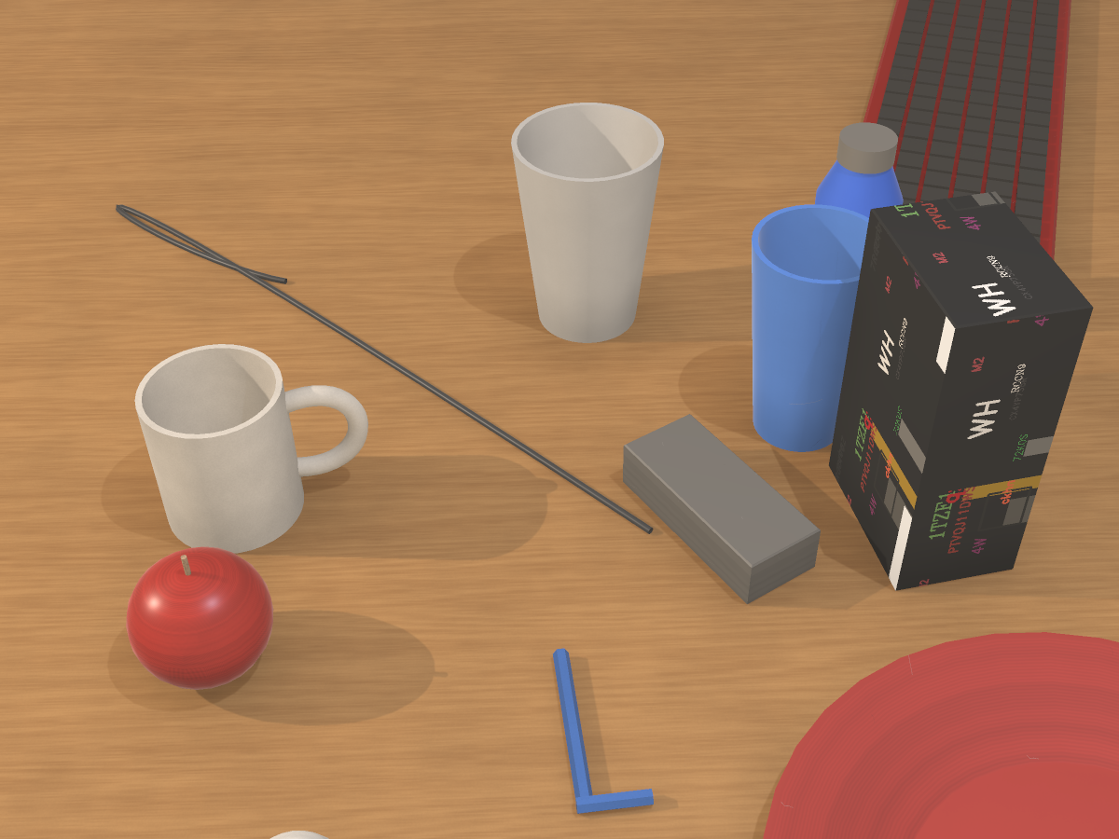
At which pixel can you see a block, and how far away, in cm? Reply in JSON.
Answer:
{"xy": [720, 508], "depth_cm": 65.2}

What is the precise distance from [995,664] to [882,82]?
20.43 inches

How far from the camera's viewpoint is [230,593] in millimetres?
583

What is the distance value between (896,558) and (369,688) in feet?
0.81

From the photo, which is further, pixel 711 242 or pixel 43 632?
pixel 711 242

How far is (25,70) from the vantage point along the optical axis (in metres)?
1.04

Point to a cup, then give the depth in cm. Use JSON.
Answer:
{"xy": [587, 214], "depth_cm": 71.9}

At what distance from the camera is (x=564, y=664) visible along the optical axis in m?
0.61

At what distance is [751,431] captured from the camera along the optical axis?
0.73 meters

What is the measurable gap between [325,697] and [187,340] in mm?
274

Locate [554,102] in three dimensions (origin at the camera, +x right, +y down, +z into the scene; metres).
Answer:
(-0.004, -0.227, 0.994)

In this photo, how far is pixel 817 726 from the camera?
567mm

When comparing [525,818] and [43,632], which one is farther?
[43,632]

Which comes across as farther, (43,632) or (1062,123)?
(1062,123)

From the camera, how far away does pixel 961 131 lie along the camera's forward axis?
929 millimetres

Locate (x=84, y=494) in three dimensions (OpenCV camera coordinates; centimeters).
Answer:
(-24.0, 3.8, 70.2)

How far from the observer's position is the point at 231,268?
843 mm

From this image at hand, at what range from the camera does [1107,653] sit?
594 millimetres

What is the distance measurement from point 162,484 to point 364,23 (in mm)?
554
